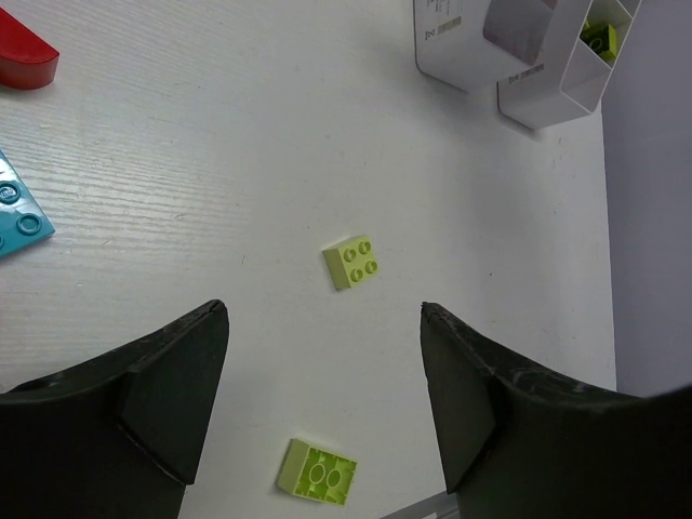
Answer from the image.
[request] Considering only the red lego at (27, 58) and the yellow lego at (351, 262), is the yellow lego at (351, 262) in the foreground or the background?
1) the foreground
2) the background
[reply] 2) the background
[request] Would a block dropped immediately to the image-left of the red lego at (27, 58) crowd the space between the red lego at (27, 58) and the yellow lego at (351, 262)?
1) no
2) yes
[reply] 1) no
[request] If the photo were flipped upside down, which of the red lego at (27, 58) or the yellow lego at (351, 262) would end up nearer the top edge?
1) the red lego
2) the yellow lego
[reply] 2) the yellow lego
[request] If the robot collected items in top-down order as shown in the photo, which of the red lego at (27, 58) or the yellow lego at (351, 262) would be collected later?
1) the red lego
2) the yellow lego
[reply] 2) the yellow lego
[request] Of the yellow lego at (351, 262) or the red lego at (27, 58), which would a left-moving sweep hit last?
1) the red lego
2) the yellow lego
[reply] 1) the red lego
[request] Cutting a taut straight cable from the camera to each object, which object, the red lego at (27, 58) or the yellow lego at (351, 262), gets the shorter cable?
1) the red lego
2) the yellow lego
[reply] 1) the red lego
